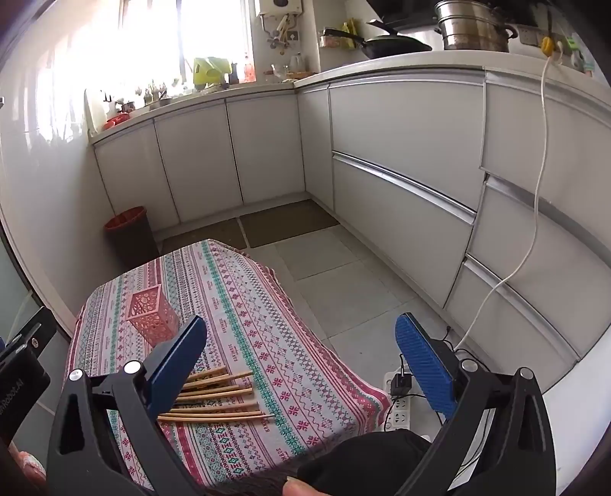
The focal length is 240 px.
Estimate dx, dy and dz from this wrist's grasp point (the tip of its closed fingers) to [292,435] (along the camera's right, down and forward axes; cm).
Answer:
(-1.4, 22.2, 12.7)

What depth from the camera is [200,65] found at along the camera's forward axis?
1017mm

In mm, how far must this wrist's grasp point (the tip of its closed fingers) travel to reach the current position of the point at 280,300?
367

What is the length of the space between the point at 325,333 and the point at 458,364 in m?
0.671

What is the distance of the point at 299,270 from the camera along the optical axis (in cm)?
97.0

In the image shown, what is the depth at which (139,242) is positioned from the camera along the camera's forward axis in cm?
98.1

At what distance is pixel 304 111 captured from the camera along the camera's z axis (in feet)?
3.612

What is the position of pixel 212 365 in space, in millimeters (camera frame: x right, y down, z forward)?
(-158, 201, 361)

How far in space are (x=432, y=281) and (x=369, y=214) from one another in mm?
363

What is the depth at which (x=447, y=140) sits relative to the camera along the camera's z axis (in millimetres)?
432

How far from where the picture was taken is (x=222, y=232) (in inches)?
50.64

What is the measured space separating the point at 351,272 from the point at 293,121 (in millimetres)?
905

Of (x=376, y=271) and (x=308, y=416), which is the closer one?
(x=308, y=416)

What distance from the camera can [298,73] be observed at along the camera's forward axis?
3.843ft

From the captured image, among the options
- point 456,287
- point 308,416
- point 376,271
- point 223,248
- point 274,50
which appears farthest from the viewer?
point 274,50

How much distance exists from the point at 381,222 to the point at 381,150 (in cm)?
25.9

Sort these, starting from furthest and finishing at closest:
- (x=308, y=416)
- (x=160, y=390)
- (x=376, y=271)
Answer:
1. (x=376, y=271)
2. (x=308, y=416)
3. (x=160, y=390)

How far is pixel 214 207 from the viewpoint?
1310mm

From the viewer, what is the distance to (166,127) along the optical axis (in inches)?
37.49

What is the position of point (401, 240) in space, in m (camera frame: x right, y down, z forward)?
(0.333, -0.038, 0.740)

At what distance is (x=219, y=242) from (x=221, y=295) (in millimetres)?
252

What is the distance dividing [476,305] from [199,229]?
55.33 inches

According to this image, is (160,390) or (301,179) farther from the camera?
(301,179)

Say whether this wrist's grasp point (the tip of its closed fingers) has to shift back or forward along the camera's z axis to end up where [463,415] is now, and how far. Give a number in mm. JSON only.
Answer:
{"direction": "back", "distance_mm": 87}

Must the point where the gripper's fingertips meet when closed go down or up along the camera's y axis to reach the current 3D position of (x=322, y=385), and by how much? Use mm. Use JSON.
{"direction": "down", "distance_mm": 168}

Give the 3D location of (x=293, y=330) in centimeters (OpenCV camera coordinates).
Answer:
(-1.6, 14.4, 41.5)
